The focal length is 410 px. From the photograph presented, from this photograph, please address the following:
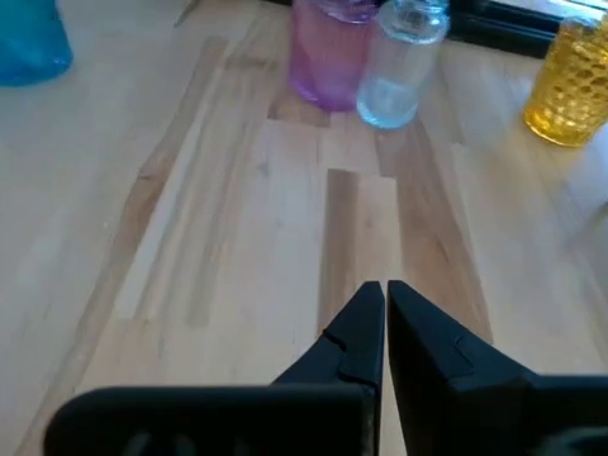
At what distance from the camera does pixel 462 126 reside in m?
0.308

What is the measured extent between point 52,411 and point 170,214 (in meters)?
0.099

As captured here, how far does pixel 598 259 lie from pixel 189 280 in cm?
23.8

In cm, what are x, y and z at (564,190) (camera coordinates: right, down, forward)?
(18.5, -2.7, 27.3)

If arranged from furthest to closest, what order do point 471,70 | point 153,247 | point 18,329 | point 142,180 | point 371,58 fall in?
1. point 471,70
2. point 371,58
3. point 142,180
4. point 153,247
5. point 18,329

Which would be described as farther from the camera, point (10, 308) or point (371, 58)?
point (371, 58)

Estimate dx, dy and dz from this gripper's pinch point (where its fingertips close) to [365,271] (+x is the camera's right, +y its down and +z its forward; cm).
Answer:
(1.0, 0.4, 10.4)

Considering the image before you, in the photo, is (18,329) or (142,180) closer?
(18,329)

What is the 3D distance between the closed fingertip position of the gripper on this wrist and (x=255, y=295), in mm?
99

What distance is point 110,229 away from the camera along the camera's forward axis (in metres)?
0.210

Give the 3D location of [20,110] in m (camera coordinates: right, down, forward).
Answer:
(-0.165, -0.069, 0.258)

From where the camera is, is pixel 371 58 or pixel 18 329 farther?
pixel 371 58

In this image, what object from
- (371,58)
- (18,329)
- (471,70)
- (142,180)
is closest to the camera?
(18,329)

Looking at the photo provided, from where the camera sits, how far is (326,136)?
0.278m

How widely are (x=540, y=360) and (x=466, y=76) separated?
0.873ft

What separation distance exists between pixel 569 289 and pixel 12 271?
278 mm

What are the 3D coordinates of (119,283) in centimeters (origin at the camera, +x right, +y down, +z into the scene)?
(-8.2, 2.5, 19.3)

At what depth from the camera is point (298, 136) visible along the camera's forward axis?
275 millimetres

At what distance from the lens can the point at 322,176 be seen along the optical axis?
0.830 ft

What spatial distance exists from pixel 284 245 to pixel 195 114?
118 mm

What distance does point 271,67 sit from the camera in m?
0.323

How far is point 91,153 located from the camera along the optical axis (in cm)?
24.2

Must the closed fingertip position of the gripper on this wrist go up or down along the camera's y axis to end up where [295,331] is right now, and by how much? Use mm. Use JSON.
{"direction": "down", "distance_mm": 28}

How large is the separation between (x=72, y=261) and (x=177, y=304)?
5.3 cm

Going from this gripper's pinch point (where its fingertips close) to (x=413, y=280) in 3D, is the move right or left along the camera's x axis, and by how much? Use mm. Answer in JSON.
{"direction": "right", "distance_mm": 36}

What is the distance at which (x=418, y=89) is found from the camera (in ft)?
0.924

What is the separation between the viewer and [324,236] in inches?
8.79
